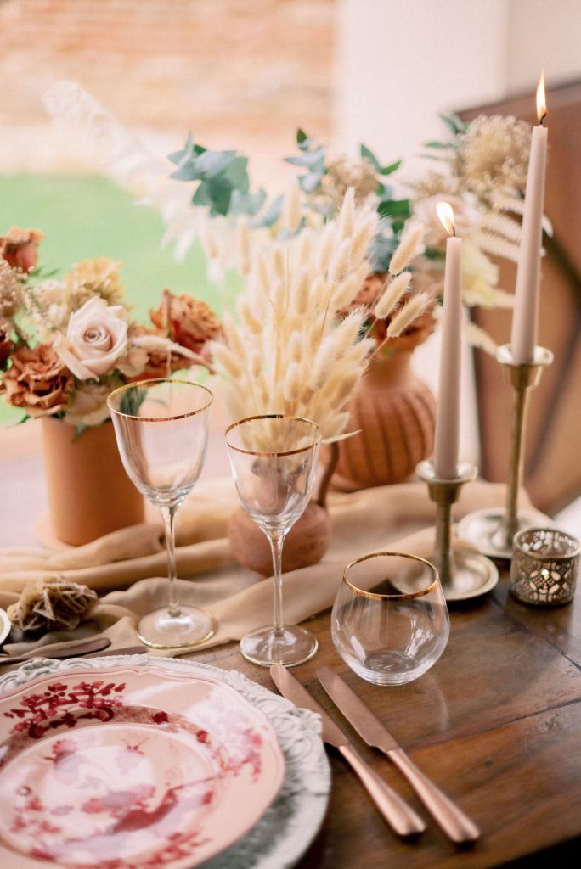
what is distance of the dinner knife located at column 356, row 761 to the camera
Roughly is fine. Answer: Roughly 103 centimeters.
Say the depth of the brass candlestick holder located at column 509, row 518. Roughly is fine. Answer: Roughly 133 centimeters.
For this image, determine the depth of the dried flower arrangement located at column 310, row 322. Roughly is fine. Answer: Roughly 118 centimeters.
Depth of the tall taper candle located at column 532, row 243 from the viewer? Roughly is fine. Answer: Roughly 124 centimeters.
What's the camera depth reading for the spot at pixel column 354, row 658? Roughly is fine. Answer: Roughly 112 centimeters.
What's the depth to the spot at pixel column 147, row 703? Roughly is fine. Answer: Roughly 108 centimeters.
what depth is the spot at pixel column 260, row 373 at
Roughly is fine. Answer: Roughly 119 centimeters.
